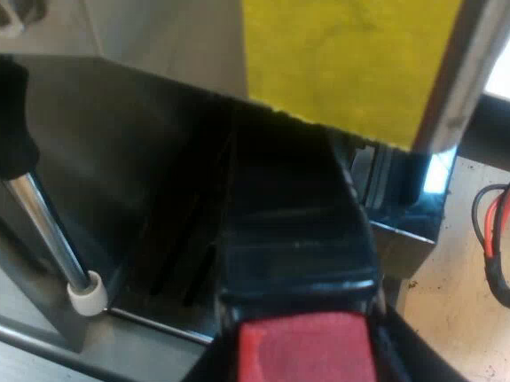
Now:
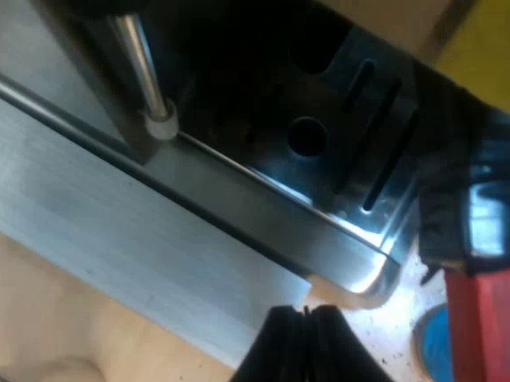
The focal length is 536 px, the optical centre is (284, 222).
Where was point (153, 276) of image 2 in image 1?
out of view
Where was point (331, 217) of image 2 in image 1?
hidden
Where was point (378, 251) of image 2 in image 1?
out of view
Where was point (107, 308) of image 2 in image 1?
out of view
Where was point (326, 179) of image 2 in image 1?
hidden
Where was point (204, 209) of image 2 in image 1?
out of view
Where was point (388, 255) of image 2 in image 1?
out of view
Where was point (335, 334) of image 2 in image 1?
on the gripper
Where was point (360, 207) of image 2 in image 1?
hidden
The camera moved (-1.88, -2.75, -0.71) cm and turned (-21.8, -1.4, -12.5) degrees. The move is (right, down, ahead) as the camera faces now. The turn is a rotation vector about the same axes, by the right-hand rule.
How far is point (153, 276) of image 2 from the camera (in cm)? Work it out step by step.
Same point in image 1: out of view, so can't triangulate
Depth by eye ≈ 23.9 cm
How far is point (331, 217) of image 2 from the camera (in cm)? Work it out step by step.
Same point in image 1: hidden, so can't triangulate
Depth by eye ≈ 24.5 cm
